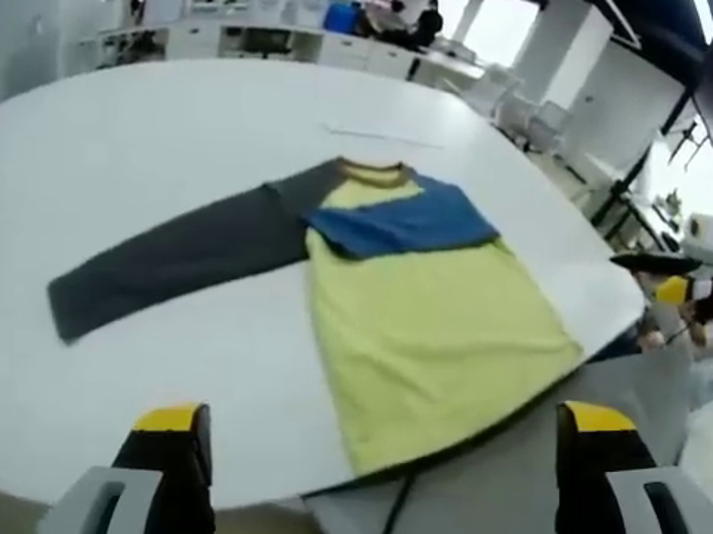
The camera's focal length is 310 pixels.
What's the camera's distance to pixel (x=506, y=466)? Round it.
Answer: 25 cm
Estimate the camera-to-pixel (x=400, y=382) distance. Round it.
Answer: 28 cm
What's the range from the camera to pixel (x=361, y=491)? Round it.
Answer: 21 cm
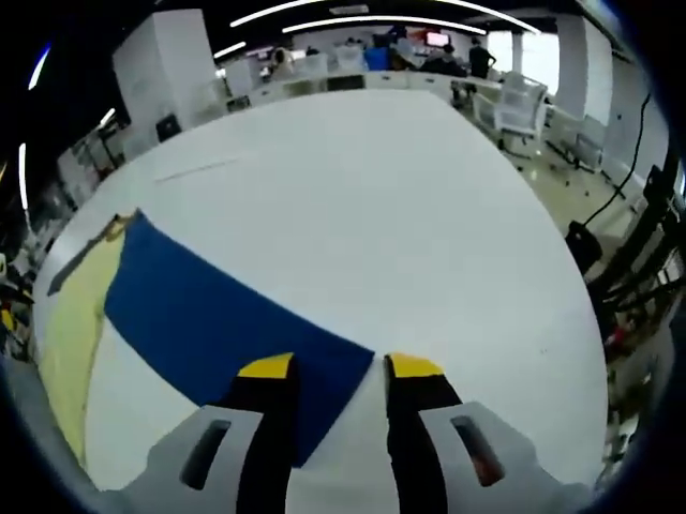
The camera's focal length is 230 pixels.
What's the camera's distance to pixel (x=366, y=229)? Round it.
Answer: 20 cm
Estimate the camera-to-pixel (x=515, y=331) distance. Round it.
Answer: 12 cm
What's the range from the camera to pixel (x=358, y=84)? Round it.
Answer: 237 cm
